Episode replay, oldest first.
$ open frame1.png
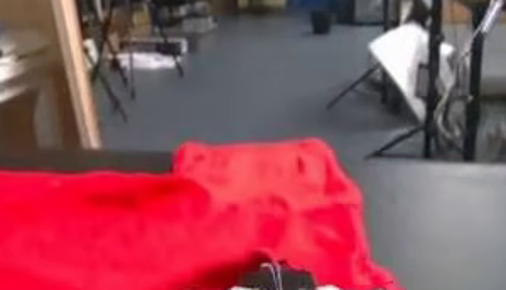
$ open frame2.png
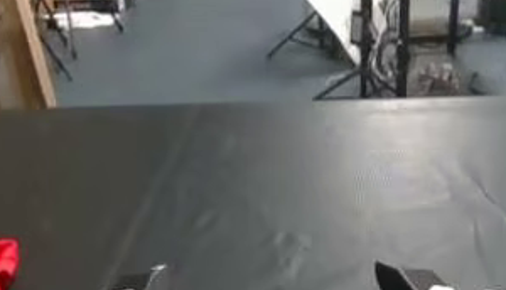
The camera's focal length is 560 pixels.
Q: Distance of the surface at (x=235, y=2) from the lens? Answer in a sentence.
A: The surface at (x=235, y=2) lies at roughly 4.92m from the camera.
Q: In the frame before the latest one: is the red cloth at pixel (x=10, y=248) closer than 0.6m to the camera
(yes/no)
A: yes
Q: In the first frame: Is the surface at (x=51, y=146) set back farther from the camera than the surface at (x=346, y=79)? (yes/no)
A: no
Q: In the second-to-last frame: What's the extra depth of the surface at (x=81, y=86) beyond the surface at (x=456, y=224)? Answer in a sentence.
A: The camera's distance to the surface at (x=81, y=86) is greater than its distance to the surface at (x=456, y=224) by 0.67m.
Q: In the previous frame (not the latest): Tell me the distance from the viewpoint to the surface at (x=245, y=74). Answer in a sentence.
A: The distance between the camera and the surface at (x=245, y=74) comes out to 4.21m.
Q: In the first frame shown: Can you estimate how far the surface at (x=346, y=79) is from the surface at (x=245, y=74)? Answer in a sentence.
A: The surface at (x=245, y=74) and the surface at (x=346, y=79) sit about 0.79m from each other.
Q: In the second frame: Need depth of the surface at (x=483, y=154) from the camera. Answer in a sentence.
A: Measured from the camera, the surface at (x=483, y=154) is 0.48m away.
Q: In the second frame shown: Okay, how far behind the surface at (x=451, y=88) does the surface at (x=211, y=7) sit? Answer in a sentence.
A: The front-to-back separation from the surface at (x=451, y=88) back to the surface at (x=211, y=7) is 2.11m.
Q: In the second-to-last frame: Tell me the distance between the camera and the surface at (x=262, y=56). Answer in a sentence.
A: The surface at (x=262, y=56) is at a depth of 4.75m.
